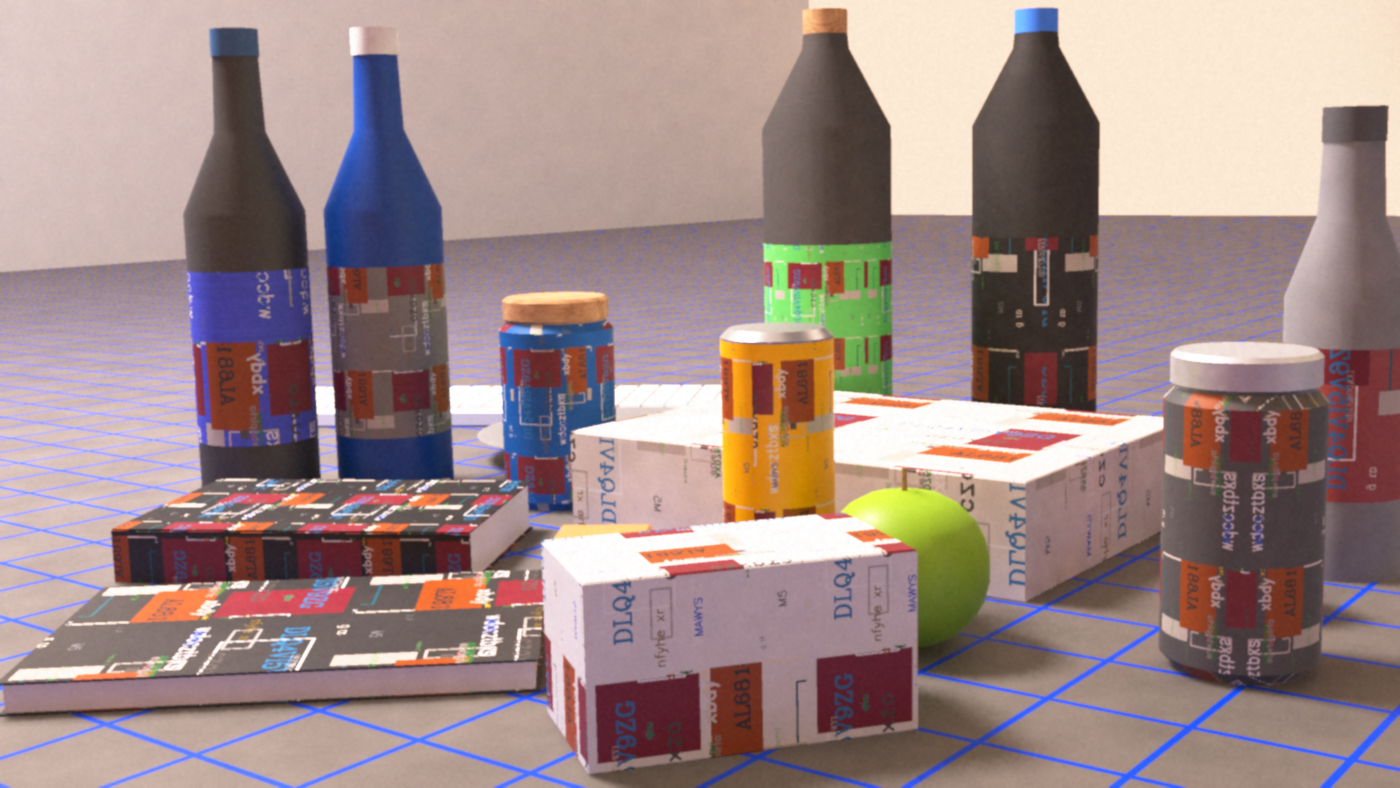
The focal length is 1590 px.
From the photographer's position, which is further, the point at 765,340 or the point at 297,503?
the point at 297,503

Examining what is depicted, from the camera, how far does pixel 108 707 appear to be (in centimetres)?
63.6

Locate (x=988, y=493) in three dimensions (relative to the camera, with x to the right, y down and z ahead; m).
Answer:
(0.138, 0.048, 0.763)

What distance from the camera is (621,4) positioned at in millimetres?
5245

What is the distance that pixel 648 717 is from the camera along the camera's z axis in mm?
561

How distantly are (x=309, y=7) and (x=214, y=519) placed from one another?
3.661m

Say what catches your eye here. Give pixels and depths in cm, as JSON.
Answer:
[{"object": "bottle", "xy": [386, 287], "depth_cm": 101.1}, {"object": "can", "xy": [777, 421], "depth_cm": 72.6}]

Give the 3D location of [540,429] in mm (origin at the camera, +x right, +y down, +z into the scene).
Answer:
(-97, 22, 972)

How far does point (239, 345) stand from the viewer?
0.999m

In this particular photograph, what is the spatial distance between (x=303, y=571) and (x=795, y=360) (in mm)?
287

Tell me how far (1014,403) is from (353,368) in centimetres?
45.0

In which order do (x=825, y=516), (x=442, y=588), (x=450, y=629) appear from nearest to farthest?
(x=825, y=516) → (x=450, y=629) → (x=442, y=588)

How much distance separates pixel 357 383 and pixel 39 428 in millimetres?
479

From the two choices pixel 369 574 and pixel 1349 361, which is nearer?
pixel 1349 361

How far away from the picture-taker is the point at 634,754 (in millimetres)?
561

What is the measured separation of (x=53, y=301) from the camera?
2735 millimetres

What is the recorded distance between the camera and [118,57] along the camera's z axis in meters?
3.821

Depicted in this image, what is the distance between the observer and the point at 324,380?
5.328ft
